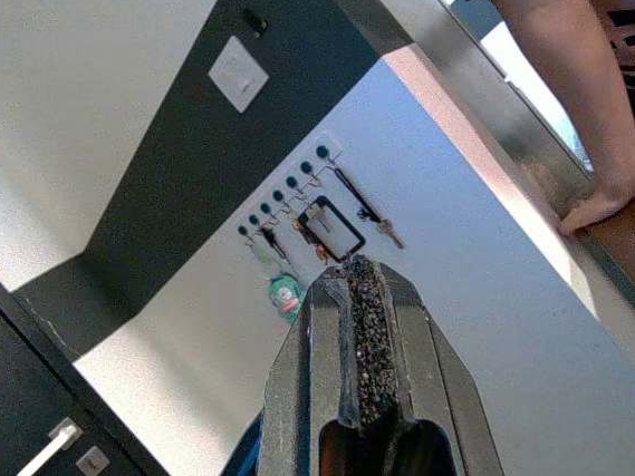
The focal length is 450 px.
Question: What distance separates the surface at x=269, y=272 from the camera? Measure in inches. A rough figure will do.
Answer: around 33 in

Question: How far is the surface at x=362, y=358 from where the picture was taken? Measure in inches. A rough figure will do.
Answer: around 3 in

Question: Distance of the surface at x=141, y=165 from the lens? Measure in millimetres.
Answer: around 931 mm

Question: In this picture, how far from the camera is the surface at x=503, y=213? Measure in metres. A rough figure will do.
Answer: around 0.56 m

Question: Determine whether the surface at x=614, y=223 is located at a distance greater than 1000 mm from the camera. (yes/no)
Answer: no

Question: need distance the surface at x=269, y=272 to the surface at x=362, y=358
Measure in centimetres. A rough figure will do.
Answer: around 76 cm

